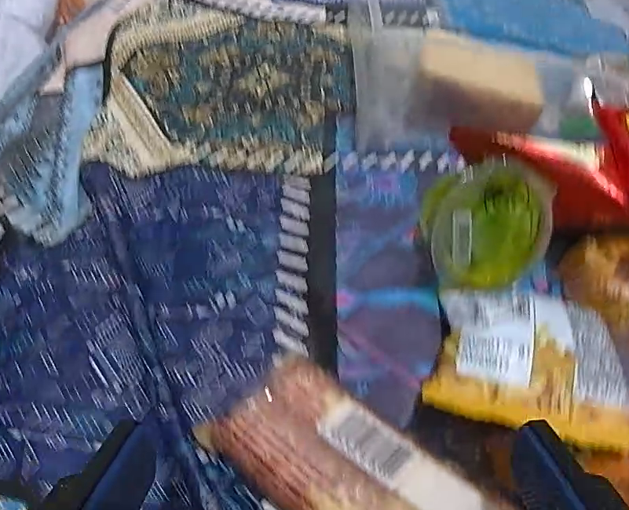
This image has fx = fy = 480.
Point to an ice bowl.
not found
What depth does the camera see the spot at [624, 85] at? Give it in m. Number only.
0.209
